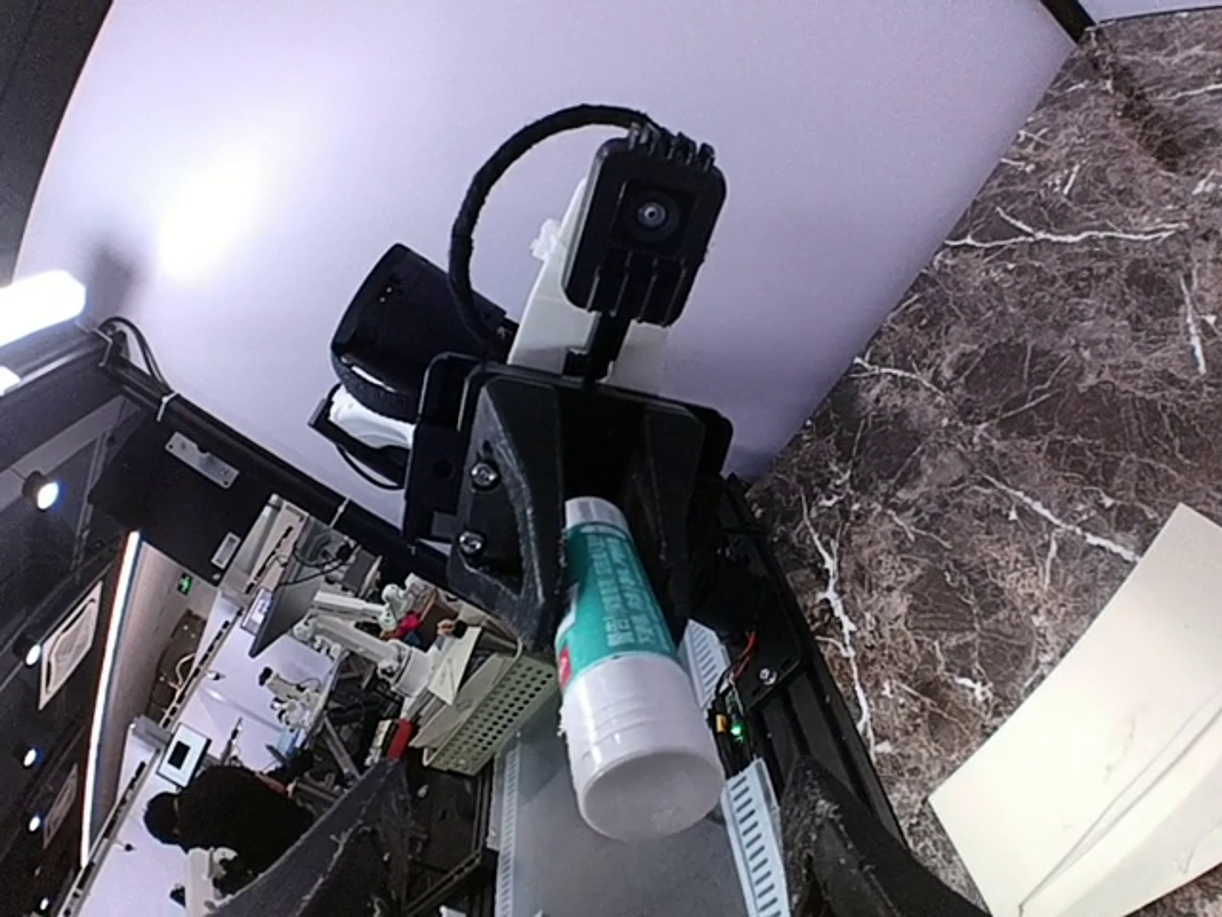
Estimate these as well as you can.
Operator: To grasp the white cylinder at (x=642, y=753), what opening width is needed in cm? Tell me briefly.
Robot: Looks like 2.1 cm.
Operator: For this image, determine the depth of the white cylinder at (x=642, y=753). Measure in cm. Tell me briefly.
Robot: I'd say 8.6 cm.
